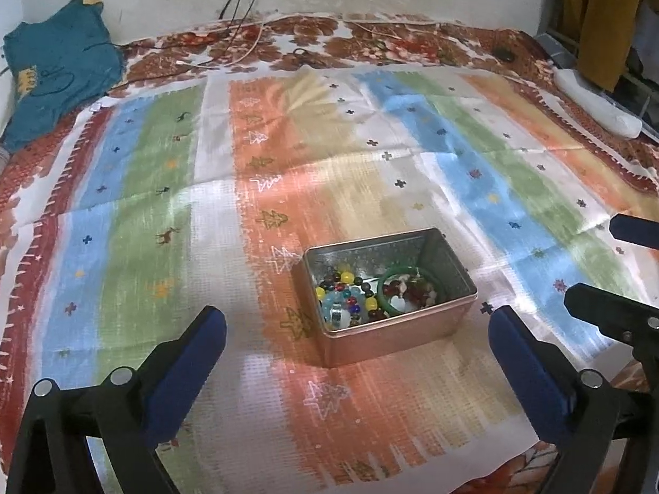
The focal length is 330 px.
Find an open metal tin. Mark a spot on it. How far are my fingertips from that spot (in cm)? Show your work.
Where the fingertips would meet: pixel (355, 304), depth ≈ 13.1 cm
Open metal tin: pixel (367, 245), depth ≈ 31.6 cm
Ahead = object depth - fingertip depth = 31.6 - 13.1 = 18.5 cm
Right of the fingertips ≈ 1.1 cm
Down from the fingertips ≈ -1.0 cm
Distance = √(ahead² + right² + down²) = √(18.5² + 1.1² + (-1.0)²) = 18.6 cm
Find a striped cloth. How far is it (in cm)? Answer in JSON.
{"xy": [266, 125], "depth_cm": 56.0}
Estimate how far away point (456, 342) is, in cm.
30.1
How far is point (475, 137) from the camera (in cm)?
61.1
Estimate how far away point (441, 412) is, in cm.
24.1
